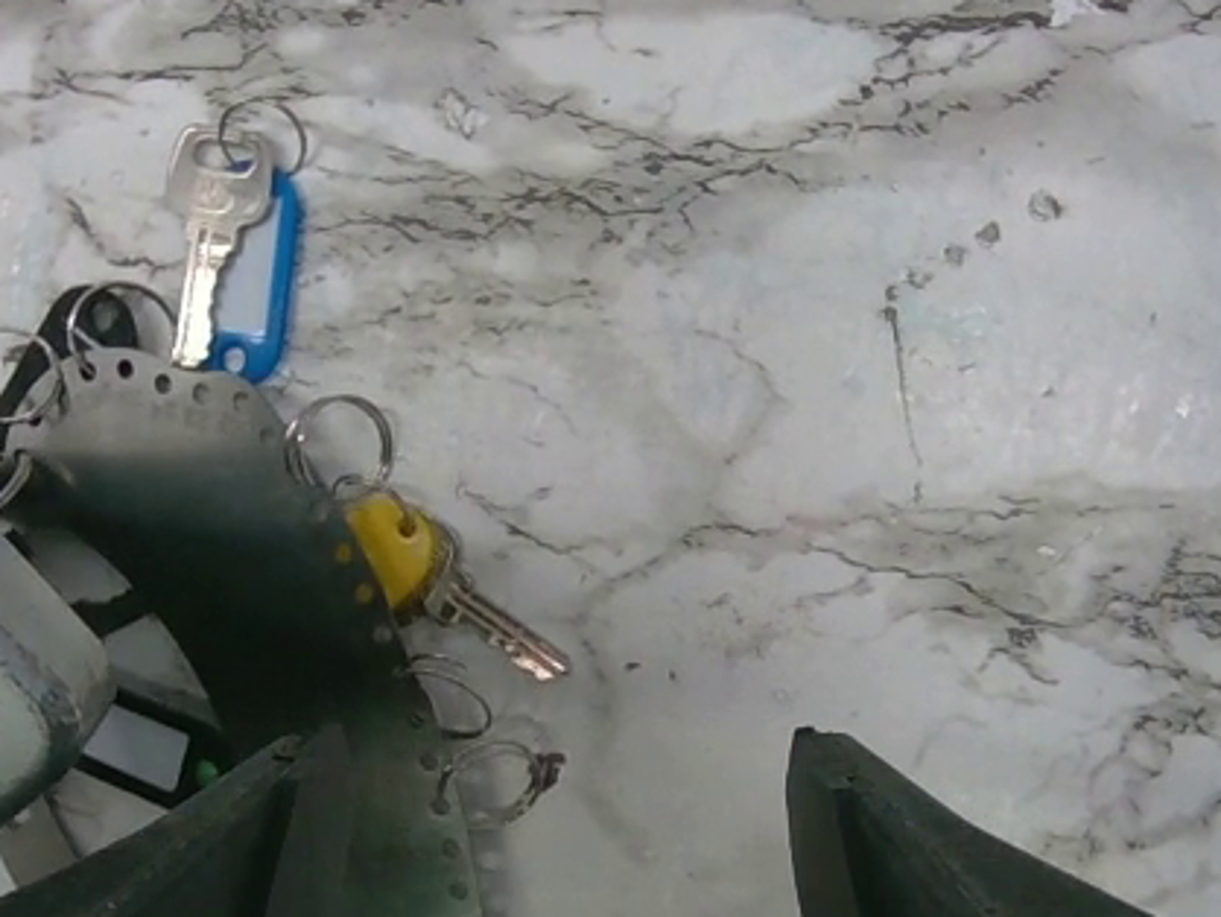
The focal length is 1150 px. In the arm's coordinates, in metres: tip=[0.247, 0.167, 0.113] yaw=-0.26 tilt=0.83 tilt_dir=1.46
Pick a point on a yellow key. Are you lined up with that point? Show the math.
Yellow key: at (407, 547)
Going straight down, the gripper lands at: (654, 678)
Gap right in the image ~ -0.052 m
Gap up in the image ~ 0.030 m
Image right, in the arm's axes = (cos(yaw), sin(yaw)) = (cos(-0.26), sin(-0.26)) = (0.966, -0.257)
Image up, in the arm's axes = (-sin(yaw), cos(yaw)) = (0.257, 0.966)
Move = gap right * image right + gap up * image up = -0.052 * (0.966, -0.257) + 0.030 * (0.257, 0.966) = (-0.043, 0.042) m
Goal = tip + move = (0.247, 0.167) + (-0.043, 0.042) = (0.204, 0.209) m
Length of the move = sqrt((-0.043)**2 + 0.042**2) = 0.060 m
Lined up (within 0.02 m)? 0.060 >= 0.02, so no
